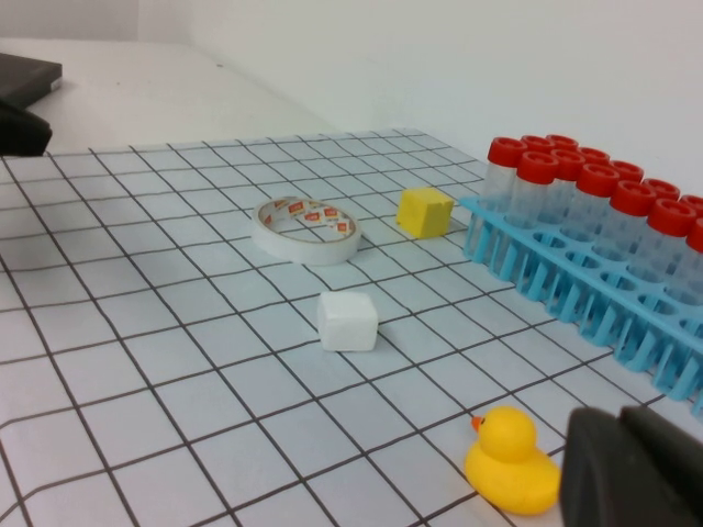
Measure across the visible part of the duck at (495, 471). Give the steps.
Actual span ≈ 3.8 cm
Edge pixels: (472, 484), (538, 448)
Span in pixels = √((538 - 472)² + (484 - 448)²) = 75 px
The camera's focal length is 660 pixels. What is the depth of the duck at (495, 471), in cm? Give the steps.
Distance = focal length × actual span / span in pixels = 660 × 3.8 / 75 = 33.4 cm
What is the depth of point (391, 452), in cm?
35.4
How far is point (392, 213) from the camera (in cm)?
64.3
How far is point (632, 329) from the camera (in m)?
0.453
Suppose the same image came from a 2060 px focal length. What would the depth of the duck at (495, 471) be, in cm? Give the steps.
Distance = focal length × actual span / span in pixels = 2060 × 3.8 / 75 = 104.4 cm
